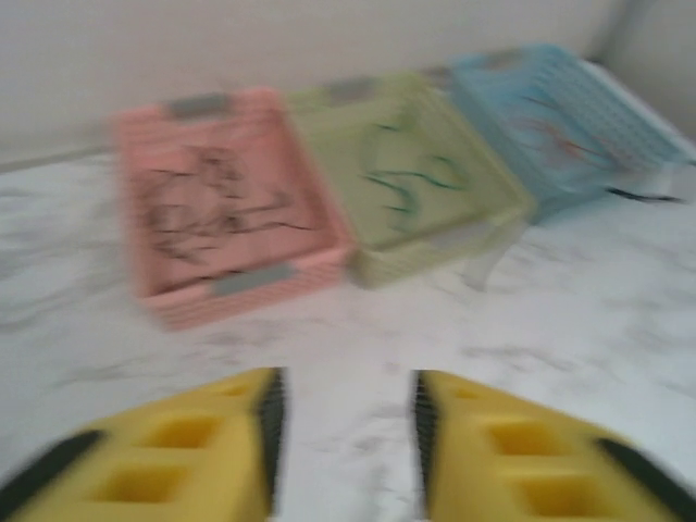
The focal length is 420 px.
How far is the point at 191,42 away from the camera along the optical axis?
0.554 meters

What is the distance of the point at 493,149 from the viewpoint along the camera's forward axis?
0.593 metres

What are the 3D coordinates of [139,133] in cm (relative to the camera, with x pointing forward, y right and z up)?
(54.4, -26.6, 16.4)

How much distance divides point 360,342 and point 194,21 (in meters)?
0.449

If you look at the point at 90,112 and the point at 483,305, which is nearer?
the point at 483,305

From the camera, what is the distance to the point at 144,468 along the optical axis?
0.060m

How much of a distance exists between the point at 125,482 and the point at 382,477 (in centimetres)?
37.0

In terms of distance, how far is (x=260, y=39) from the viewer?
0.583 metres

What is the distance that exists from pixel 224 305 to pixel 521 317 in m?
0.333

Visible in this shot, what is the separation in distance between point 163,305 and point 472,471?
1.206 ft

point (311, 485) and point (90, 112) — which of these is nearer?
point (311, 485)

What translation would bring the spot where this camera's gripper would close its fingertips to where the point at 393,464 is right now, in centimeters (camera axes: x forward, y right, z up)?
(29.6, 4.3, -16.0)

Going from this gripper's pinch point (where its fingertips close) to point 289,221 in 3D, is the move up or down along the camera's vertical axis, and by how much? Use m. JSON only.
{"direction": "up", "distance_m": 0.079}

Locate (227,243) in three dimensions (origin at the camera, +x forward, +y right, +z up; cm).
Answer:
(51.5, -14.3, 2.1)

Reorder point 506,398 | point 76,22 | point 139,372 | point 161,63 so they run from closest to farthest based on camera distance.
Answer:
point 506,398 < point 139,372 < point 76,22 < point 161,63

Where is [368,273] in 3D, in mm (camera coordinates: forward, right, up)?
(456, 24, -14)

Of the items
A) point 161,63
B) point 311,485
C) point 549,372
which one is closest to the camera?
point 311,485

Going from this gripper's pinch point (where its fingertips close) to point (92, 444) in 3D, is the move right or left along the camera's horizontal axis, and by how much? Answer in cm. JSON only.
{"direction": "left", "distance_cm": 3.9}

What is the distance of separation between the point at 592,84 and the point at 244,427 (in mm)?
755

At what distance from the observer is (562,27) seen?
77.9cm

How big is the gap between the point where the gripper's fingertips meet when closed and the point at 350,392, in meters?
0.347

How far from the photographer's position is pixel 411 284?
503 millimetres

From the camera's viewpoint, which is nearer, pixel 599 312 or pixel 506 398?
pixel 506 398

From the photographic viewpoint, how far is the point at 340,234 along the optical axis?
1.445ft

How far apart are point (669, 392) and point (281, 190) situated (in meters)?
0.506

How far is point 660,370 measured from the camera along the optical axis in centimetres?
46.2

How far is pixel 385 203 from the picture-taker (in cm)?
56.7
